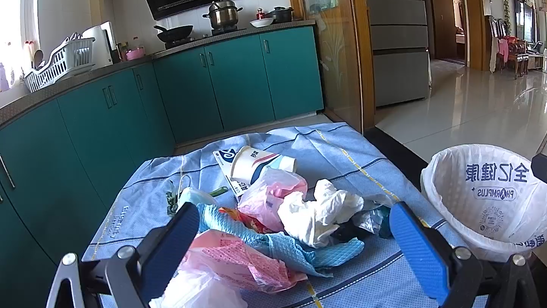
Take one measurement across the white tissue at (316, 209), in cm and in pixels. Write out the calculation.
Real size ≈ 6.7 cm
Edges: (291, 236), (336, 189)
Apparent size = √((336 − 291)² + (236 − 189)²) = 65 px
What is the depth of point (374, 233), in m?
0.233
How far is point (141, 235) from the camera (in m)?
0.285
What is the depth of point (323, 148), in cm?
45.3
